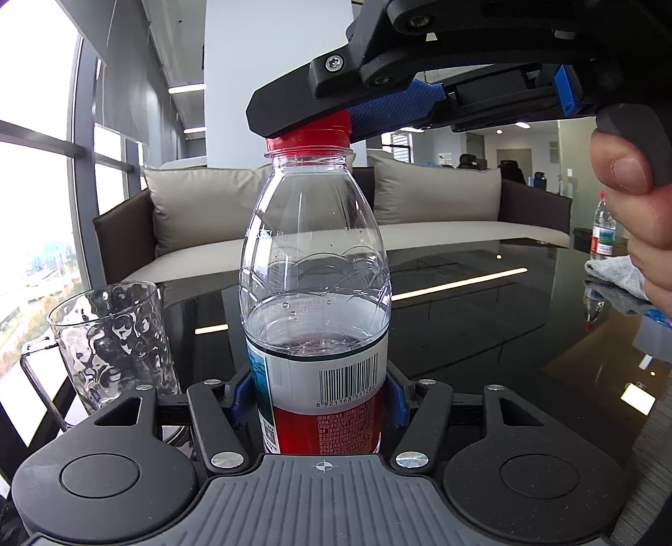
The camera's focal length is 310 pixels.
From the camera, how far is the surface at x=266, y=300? 107 millimetres or so.
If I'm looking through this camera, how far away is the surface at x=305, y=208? I'd estimate 100 millimetres.
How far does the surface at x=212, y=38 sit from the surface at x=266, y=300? It comes to 1925 millimetres.
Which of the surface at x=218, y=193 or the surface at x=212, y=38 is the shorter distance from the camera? That's the surface at x=218, y=193.
